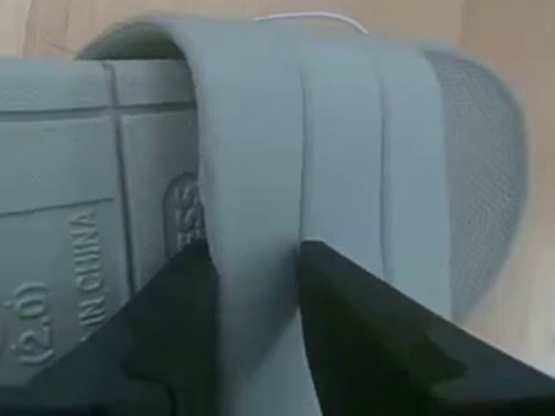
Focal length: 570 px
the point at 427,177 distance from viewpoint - 124mm
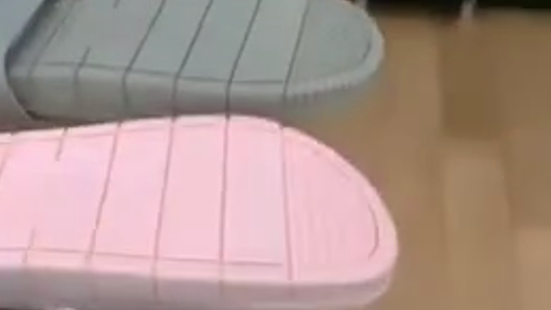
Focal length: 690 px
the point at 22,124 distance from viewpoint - 345mm
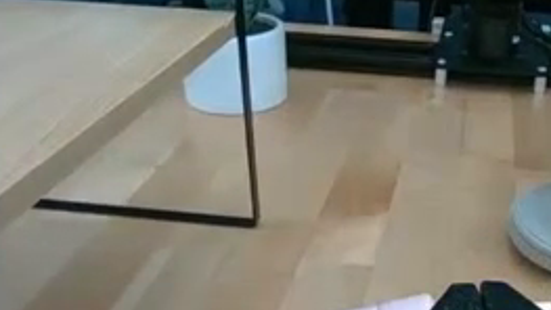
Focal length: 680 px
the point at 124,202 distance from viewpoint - 518mm
